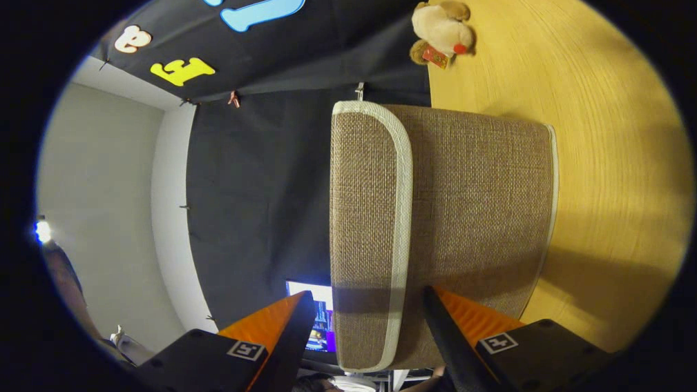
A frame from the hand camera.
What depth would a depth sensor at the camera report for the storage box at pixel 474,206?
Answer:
128 millimetres
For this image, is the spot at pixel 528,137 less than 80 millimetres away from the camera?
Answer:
no
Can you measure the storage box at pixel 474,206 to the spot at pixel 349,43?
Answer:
934 millimetres
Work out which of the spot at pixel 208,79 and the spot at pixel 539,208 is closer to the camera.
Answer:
the spot at pixel 539,208
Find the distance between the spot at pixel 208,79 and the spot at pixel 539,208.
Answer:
1482 millimetres
